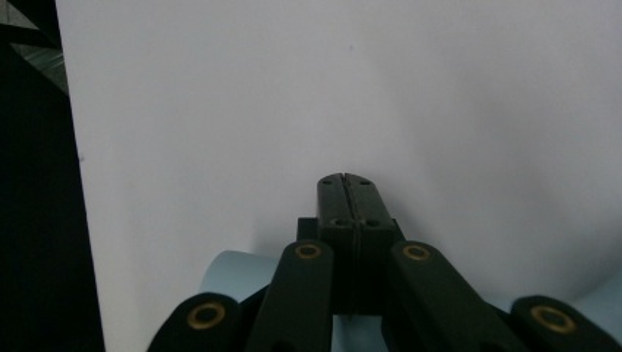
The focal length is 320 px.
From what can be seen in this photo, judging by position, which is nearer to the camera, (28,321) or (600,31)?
(600,31)

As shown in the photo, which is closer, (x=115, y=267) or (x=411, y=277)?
(x=411, y=277)

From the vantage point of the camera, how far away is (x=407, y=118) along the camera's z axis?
119 millimetres

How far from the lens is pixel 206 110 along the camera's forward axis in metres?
0.139

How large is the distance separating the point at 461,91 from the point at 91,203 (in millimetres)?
160

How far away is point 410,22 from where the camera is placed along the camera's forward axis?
128mm

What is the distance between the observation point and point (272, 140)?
0.422ft

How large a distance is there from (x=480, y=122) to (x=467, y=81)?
0.055ft

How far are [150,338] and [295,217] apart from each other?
0.071 m

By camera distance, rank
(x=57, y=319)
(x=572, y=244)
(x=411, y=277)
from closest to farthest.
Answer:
(x=411, y=277) → (x=572, y=244) → (x=57, y=319)

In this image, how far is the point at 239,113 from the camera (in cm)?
13.5

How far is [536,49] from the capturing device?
0.115 m

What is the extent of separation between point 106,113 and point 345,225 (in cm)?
13.7

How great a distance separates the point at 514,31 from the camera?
118 millimetres

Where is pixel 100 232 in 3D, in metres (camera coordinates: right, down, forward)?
(-0.090, 0.024, 0.135)

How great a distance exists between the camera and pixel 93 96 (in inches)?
6.13

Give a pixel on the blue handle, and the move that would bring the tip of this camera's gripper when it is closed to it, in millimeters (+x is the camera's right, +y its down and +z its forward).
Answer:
[235, 267], offset (-30, 19, -23)

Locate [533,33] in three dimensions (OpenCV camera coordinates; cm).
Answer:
(8.2, -5.3, 11.6)
